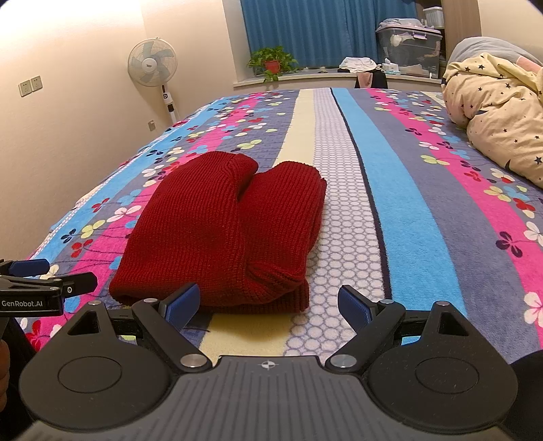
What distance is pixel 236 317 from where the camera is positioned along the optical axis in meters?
0.273

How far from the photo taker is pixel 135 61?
4.997 ft

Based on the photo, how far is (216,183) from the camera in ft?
1.071

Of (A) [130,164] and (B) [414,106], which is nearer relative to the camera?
(A) [130,164]

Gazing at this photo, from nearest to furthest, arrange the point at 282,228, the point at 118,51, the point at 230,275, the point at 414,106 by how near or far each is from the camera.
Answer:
the point at 230,275 → the point at 282,228 → the point at 414,106 → the point at 118,51

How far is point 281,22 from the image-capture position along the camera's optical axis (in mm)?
1985

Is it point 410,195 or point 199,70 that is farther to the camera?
point 199,70

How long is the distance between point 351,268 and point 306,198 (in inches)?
4.12

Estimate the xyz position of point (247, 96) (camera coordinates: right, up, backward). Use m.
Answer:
(-0.134, 0.831, -1.469)

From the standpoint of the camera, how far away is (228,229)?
259 millimetres

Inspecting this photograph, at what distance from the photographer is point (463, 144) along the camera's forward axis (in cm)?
62.2

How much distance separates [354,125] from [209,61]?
66.24 inches

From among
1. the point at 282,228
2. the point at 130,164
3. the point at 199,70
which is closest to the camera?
the point at 282,228

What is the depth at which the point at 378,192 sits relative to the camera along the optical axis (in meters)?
0.433

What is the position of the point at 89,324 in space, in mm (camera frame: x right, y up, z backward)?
(-64, -35, -70)

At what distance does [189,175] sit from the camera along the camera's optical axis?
0.360 m

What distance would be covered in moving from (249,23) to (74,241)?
2690 millimetres

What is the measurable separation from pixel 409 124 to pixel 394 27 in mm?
1520

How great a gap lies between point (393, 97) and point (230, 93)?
1.398 meters

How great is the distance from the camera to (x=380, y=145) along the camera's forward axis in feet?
2.031

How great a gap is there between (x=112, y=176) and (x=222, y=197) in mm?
634

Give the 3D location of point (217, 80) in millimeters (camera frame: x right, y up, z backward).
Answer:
(-444, 1276, -1913)

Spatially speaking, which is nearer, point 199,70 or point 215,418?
point 215,418
